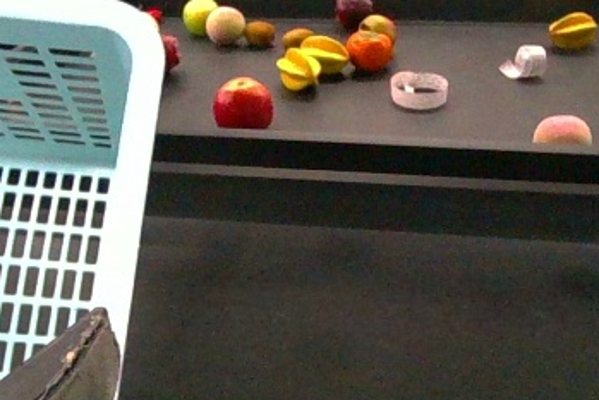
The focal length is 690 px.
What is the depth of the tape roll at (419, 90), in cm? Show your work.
Real span ≈ 9.6 cm
Edge pixels: (391, 89), (447, 94)
Span in the image = √((447 − 391)² + (94 − 89)²) = 56 px
Depth = focal length × real span / span in the image = 690 × 9.6 / 56 = 118.3 cm
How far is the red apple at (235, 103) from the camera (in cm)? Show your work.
Real span ≈ 9.3 cm
Edge pixels: (213, 103), (273, 103)
Span in the image = 273 − 213 = 60 px
Depth = focal length × real span / span in the image = 690 × 9.3 / 60 = 107.0 cm
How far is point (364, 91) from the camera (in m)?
1.209
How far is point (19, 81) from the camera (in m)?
0.401
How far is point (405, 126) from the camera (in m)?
1.096
